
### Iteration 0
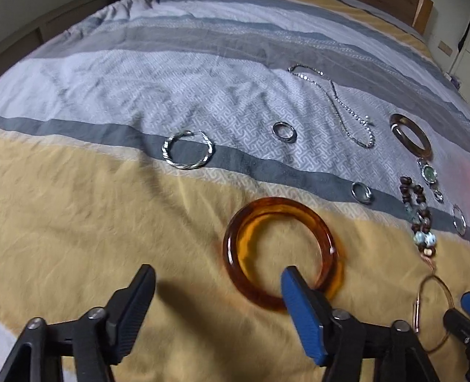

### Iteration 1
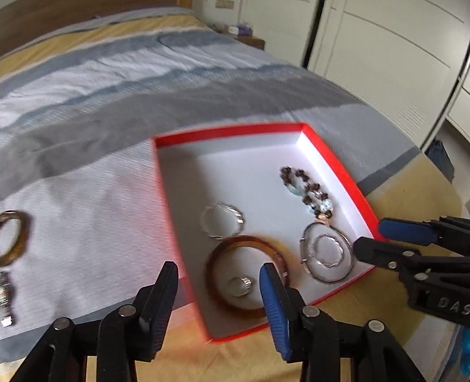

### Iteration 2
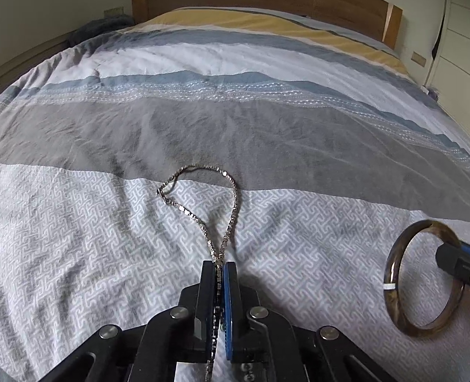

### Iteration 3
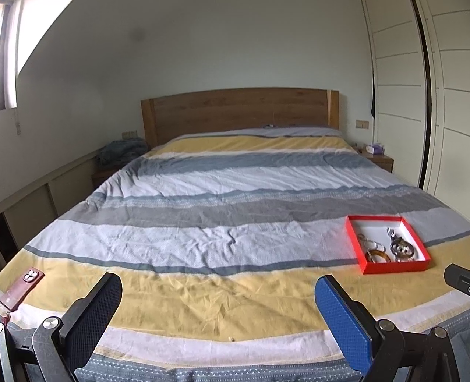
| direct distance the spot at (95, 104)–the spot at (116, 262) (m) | 1.907 |
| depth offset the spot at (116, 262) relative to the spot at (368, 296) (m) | 0.122 |
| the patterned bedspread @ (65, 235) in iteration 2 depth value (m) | 0.124 |
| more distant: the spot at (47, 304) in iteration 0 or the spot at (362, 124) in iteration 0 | spot at (362, 124) in iteration 0 |
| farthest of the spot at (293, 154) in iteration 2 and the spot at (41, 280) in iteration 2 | spot at (293, 154) in iteration 2 |
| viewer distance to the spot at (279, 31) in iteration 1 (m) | 1.358 |
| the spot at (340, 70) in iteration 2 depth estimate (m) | 0.500 |
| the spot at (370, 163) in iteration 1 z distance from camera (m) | 0.333 |
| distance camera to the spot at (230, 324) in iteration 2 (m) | 0.069 |
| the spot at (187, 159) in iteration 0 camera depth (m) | 0.170 |
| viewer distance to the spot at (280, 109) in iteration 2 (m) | 0.259 |
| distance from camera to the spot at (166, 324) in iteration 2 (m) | 0.062 |
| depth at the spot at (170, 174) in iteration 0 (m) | 0.161 |
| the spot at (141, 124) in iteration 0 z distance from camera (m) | 0.186 |
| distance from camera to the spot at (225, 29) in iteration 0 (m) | 0.374 |
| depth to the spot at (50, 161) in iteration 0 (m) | 0.151 |
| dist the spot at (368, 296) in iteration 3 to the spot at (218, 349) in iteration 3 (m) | 0.307 |
